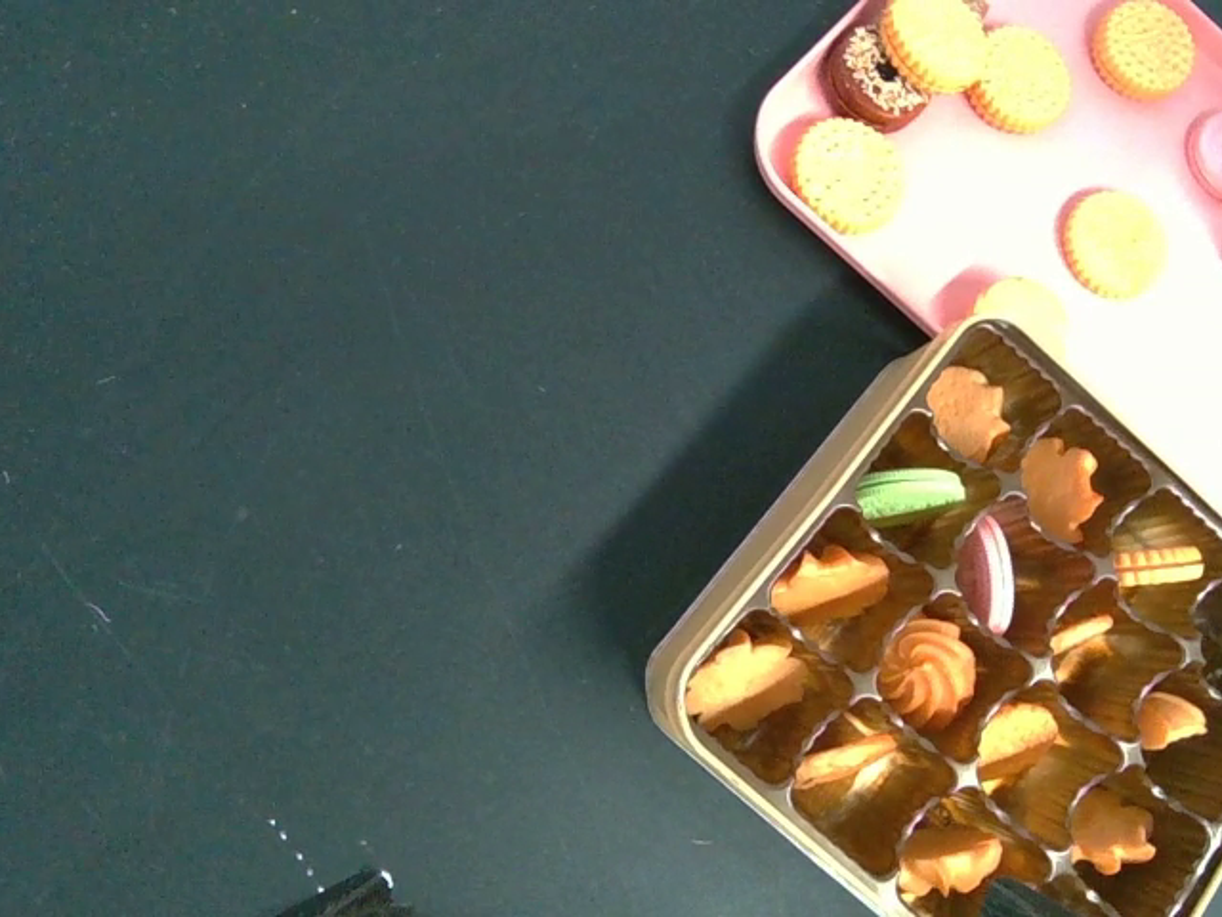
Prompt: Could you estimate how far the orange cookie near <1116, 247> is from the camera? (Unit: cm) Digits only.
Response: 35.4

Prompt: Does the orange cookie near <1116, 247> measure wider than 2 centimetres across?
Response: yes

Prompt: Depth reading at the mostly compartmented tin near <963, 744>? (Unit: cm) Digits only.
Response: 26.6

